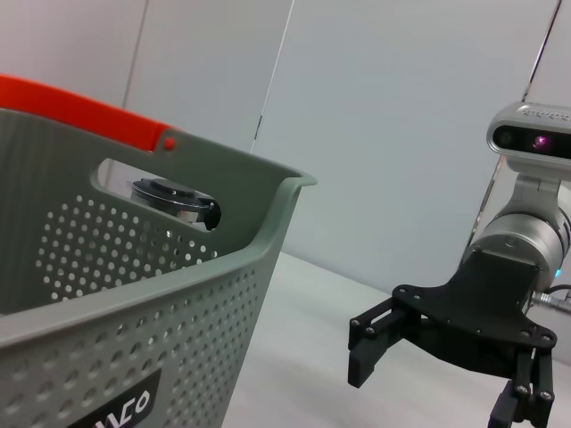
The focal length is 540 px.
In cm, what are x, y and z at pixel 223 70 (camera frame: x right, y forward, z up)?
(-7.6, 73.7, 19.8)

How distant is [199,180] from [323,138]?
1.653 ft

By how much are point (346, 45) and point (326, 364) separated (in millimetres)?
501

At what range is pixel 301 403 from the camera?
45.4 centimetres

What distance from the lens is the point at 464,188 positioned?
79.3cm

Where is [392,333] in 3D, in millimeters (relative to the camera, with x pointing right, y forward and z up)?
(75, 365, -78)

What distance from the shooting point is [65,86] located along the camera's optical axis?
505 millimetres

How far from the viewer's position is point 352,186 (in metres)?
0.85

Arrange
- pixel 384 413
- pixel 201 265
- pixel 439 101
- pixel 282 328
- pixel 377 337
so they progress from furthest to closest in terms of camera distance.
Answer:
pixel 439 101 → pixel 282 328 → pixel 384 413 → pixel 377 337 → pixel 201 265

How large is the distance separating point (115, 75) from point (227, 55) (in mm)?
217

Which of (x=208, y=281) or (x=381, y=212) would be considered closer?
(x=208, y=281)

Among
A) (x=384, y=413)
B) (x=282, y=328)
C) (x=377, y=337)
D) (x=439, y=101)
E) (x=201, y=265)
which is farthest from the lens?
(x=439, y=101)

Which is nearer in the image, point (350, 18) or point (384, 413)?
point (384, 413)

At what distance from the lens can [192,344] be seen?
0.24 metres

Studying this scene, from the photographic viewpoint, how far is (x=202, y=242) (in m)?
0.38

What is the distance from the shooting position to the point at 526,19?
0.74 metres

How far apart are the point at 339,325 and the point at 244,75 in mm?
385

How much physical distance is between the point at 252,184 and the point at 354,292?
48.1 cm

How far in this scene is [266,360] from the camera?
0.51 meters

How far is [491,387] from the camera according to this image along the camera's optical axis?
60.7cm

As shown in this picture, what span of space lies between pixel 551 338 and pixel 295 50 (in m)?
0.64

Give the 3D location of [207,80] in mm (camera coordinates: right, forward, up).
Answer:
(-94, 709, 178)
